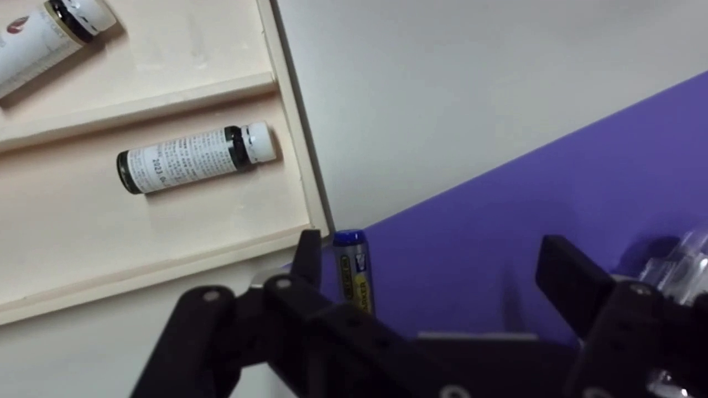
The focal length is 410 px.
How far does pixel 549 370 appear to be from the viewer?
0.284 ft

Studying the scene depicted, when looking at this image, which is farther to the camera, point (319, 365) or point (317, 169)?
point (317, 169)

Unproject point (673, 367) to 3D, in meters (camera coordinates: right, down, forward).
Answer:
(0.091, 0.048, 0.116)

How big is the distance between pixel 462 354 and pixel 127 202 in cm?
20.6

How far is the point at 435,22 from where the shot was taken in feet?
0.812

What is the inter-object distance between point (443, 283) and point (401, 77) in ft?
0.423

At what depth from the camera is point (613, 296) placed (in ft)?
0.363

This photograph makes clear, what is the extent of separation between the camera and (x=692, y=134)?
0.268m

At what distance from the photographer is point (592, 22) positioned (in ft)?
0.848

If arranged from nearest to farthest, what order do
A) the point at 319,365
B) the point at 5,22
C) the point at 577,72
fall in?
the point at 319,365 → the point at 5,22 → the point at 577,72

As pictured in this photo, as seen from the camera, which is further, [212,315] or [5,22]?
[5,22]

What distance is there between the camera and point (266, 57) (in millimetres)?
232

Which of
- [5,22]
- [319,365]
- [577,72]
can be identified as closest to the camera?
[319,365]

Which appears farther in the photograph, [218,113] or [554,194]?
[554,194]

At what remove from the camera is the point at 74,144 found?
0.732 ft

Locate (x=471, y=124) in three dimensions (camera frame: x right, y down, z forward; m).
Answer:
(0.071, -0.048, 0.251)

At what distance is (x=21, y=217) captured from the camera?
22.1 cm

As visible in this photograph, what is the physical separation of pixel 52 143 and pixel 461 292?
0.817 ft

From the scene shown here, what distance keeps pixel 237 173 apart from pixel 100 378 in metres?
0.139

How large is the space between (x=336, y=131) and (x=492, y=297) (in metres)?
0.141

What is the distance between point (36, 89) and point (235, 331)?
8.02 inches

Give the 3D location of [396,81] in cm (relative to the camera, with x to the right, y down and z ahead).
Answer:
(2.5, -7.3, 24.6)

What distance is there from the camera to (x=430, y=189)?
0.249 meters
